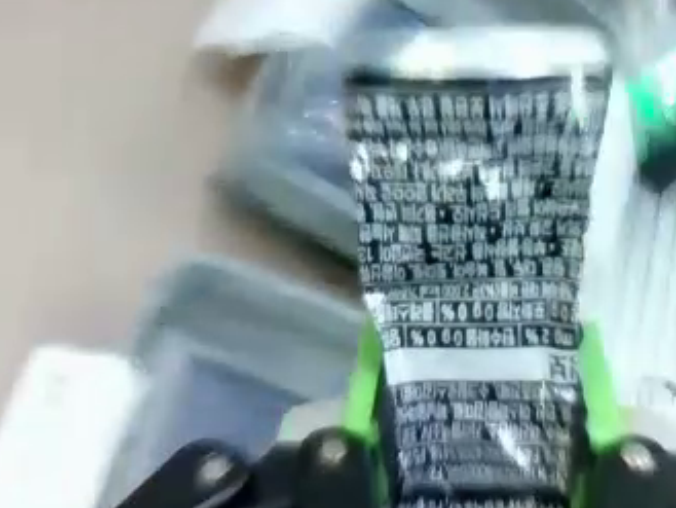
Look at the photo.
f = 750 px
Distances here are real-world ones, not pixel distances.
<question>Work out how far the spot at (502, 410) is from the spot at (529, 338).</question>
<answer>approximately 15 mm</answer>
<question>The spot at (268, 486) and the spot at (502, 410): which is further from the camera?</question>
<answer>the spot at (502, 410)</answer>
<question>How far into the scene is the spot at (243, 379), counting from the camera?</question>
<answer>approximately 490 mm</answer>
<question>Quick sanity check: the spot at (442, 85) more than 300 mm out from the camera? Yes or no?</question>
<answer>no</answer>
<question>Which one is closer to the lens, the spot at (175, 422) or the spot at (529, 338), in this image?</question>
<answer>the spot at (529, 338)</answer>
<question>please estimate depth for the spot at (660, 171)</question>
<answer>approximately 758 mm</answer>
